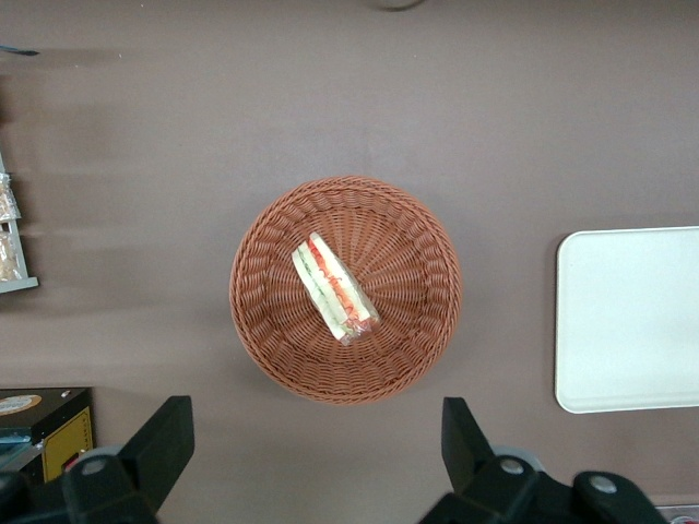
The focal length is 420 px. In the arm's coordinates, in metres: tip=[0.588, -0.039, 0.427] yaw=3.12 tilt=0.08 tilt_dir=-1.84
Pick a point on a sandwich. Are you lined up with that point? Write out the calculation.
Sandwich: pixel (333, 285)
Going straight down, the gripper lands at: (334, 289)
Error right in the image ≈ -0.001 m
Error up in the image ≈ 0.004 m
Image right, in the arm's axes = (cos(yaw), sin(yaw)) = (cos(3.12), sin(3.12)) = (-1.000, 0.022)
Image up, in the arm's axes = (-sin(yaw), cos(yaw)) = (-0.022, -1.000)
Move = error right × image right + error up × image up = -0.001 × (-1.000, 0.022) + 0.004 × (-0.022, -1.000) = (0.001, -0.004) m
Goal = tip + move = (0.588, -0.039) + (0.001, -0.004) = (0.589, -0.043) m
Distance to move = √(0.001² + (-0.004)²) = 0.004 m
Lined up (within 0.02 m)? 0.004 < 0.02, so yes
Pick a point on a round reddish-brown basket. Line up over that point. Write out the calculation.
Round reddish-brown basket: pixel (262, 326)
Going straight down, the gripper lands at: (334, 289)
Error right in the image ≈ -0.098 m
Error up in the image ≈ -0.059 m
Image right, in the arm's axes = (cos(yaw), sin(yaw)) = (cos(3.12), sin(3.12)) = (-1.000, 0.022)
Image up, in the arm's axes = (-sin(yaw), cos(yaw)) = (-0.022, -1.000)
Move = error right × image right + error up × image up = -0.098 × (-1.000, 0.022) + (-0.059) × (-0.022, -1.000) = (0.099, 0.057) m
Goal = tip + move = (0.588, -0.039) + (0.099, 0.057) = (0.687, 0.018) m
Distance to move = √(0.099² + 0.057²) = 0.114 m
Already lined up (within 0.02 m)? 0.114 ≥ 0.02, so no
